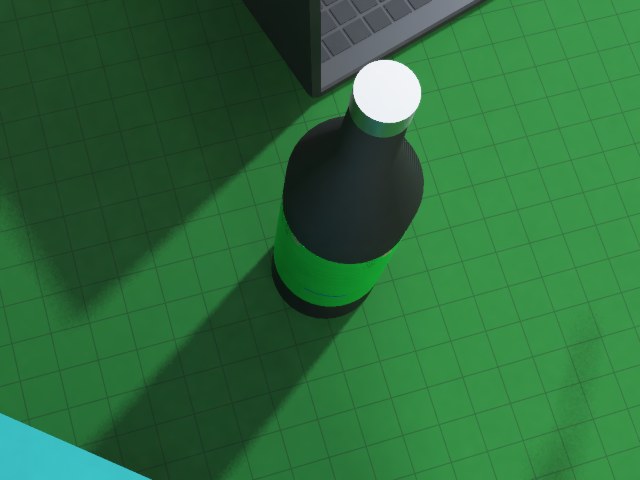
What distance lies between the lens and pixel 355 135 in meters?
0.469

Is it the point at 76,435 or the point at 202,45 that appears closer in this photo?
the point at 76,435

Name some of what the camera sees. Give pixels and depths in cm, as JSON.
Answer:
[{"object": "bottle", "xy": [349, 196], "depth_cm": 51.5}]

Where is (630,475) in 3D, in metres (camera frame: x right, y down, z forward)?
(0.217, 0.164, 0.710)

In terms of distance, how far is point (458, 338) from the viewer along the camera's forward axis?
72.7 centimetres

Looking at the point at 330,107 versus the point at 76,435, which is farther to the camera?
the point at 330,107

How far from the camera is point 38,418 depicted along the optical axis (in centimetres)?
68.6

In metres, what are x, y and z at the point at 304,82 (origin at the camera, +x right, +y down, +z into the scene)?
(-0.011, -0.116, 0.752)

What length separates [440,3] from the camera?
0.789m

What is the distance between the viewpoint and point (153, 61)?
2.516 ft

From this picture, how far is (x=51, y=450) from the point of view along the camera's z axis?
366 mm

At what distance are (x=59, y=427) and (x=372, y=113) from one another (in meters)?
0.362

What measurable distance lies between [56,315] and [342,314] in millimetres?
199

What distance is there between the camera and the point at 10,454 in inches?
14.36

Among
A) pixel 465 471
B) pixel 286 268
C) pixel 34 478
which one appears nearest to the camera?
pixel 34 478

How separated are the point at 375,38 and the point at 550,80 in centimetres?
14.1

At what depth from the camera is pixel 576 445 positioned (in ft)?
2.339

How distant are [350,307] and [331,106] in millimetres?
162
